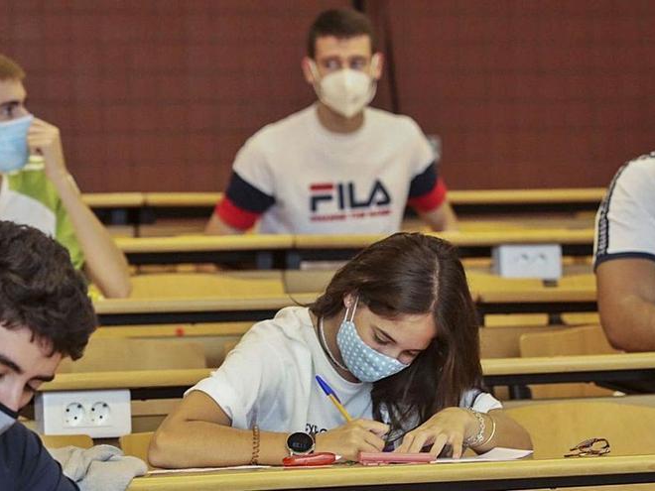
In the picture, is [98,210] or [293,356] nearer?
[293,356]

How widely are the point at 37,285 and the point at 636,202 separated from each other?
3548 mm

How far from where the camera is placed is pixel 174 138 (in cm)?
1208

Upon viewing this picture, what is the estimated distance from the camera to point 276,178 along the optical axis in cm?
951

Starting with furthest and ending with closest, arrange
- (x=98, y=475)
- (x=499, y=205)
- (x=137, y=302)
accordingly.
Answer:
(x=499, y=205)
(x=137, y=302)
(x=98, y=475)

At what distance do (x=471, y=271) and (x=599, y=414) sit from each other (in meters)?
3.03

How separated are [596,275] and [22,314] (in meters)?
3.50

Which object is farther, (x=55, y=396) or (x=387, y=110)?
(x=387, y=110)

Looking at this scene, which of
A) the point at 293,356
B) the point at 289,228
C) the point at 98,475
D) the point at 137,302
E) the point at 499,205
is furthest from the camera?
the point at 499,205

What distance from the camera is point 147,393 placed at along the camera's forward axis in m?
5.53

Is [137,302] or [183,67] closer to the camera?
[137,302]

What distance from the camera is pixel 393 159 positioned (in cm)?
967

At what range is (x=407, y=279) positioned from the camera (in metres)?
5.00

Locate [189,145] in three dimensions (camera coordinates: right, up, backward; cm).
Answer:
(-66, 48, -1209)

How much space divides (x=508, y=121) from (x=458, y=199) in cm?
128

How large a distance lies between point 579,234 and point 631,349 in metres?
2.18

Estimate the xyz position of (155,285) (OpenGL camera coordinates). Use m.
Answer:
(-0.53, -0.12, -7.83)

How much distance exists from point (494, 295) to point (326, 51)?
8.35ft

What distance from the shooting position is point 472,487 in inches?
164

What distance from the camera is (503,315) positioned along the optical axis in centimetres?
806

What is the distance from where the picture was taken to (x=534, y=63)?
41.1ft

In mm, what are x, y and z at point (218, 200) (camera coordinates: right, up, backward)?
(-455, 187, -10639)

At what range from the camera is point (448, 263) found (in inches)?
202
